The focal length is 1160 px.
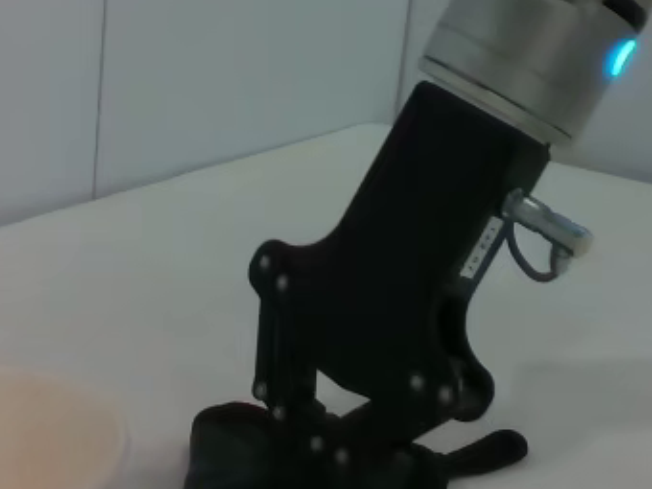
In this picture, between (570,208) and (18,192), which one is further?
(570,208)

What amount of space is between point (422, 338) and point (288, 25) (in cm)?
55.2

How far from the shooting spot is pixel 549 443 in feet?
1.604

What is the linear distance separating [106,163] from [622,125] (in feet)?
1.458

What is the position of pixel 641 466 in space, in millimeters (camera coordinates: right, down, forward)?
(127, 90, 480)

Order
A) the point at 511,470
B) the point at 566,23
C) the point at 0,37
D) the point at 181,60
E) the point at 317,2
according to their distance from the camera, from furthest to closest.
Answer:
the point at 317,2 > the point at 181,60 > the point at 0,37 > the point at 511,470 > the point at 566,23

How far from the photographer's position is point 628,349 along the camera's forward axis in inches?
23.50

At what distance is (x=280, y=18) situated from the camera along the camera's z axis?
85.3 centimetres

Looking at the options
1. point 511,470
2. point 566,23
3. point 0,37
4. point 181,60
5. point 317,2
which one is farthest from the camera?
point 317,2

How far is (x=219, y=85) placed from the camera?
81.1cm

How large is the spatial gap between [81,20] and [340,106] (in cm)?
33.3

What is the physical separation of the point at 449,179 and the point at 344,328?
0.057 meters

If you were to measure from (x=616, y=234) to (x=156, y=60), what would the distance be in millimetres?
328

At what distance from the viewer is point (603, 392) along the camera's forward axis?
1.787ft

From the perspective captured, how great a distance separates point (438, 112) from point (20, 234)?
373 mm

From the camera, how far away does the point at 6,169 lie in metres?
0.661

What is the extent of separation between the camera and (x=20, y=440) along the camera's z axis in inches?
12.36

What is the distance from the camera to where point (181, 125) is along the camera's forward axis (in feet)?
2.586

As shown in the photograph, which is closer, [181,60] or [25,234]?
[25,234]

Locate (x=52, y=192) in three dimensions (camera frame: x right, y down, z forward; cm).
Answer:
(-16.3, -3.1, 69.9)

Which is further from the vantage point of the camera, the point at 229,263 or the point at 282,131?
the point at 282,131

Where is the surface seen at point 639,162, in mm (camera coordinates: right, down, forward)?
(257, -68, 955)

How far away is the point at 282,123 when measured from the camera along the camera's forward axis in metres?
0.900
